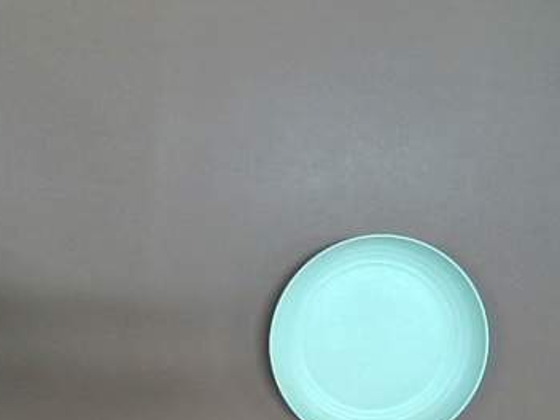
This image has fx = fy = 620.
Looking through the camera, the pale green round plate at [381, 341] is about 64.3 centimetres away.
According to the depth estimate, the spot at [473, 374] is 63.5 centimetres from the camera.
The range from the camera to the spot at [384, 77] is 65.5 centimetres.
